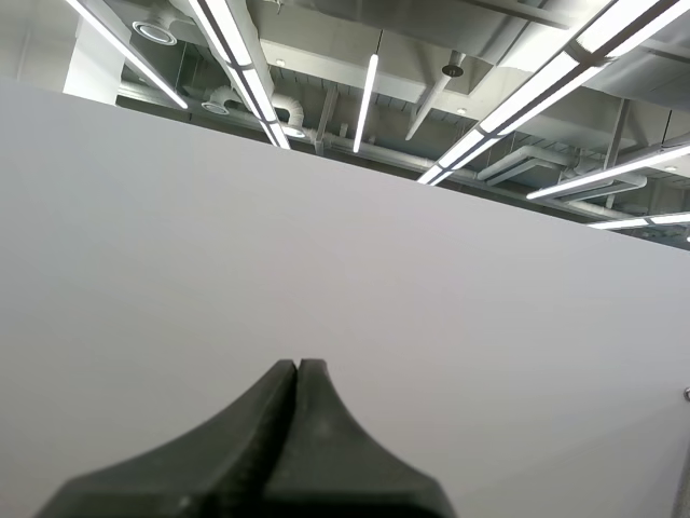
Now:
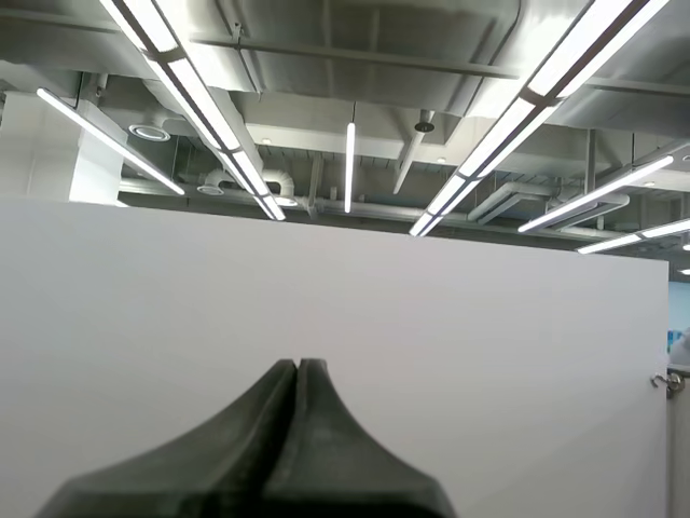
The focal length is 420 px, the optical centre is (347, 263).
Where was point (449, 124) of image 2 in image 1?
[477, 72]
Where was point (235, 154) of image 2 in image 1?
[245, 72]
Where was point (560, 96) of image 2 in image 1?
[609, 56]
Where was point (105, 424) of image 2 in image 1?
[58, 358]
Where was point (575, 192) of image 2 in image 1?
[593, 166]
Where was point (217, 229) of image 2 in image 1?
[210, 147]
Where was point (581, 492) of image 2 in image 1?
[581, 499]
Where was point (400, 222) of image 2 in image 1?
[408, 171]
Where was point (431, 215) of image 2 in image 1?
[441, 168]
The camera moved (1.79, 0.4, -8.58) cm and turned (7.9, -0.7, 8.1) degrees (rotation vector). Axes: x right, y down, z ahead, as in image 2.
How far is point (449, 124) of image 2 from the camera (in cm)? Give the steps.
Same point in image 1: (477, 72)
Lens distortion: small
Corrected for the turn = (477, 72) rotated by (-7.9, 0.7, -8.1) degrees = (453, 122)
Parallax in x = 453 − 449 = 4 px, too small to triangulate
Depth by eye ≈ 375.8 cm
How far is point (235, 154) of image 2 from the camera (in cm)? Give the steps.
Same point in image 1: (245, 72)
Lens distortion: small
Corrected for the turn = (245, 72) rotated by (-7.9, 0.7, -8.1) degrees = (235, 153)
Parallax in y = 153 − 154 = -1 px, too small to triangulate
Depth by eye ≈ 329.4 cm
